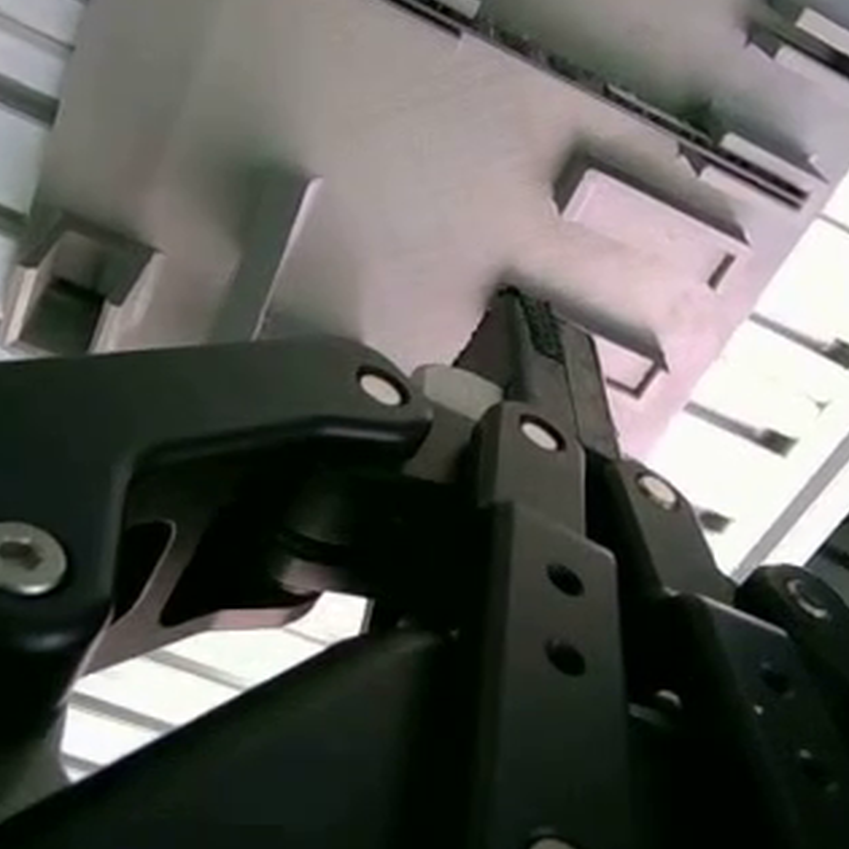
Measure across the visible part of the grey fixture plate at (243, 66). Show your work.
Real span ≈ 22.3 cm
Edges: (86, 25), (846, 169)
Span in pixels = √((846 - 86)² + (169 - 25)²) = 774 px
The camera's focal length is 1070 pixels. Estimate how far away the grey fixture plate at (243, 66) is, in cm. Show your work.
Distance from the camera = focal length · real span / span in pixels = 1070 · 22.3 / 774 = 30.8 cm
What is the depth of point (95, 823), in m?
0.064
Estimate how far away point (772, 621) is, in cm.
11.8
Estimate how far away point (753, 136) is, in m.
0.306
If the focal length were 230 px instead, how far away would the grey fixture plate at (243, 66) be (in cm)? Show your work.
Distance from the camera = focal length · real span / span in pixels = 230 · 22.3 / 774 = 6.6 cm
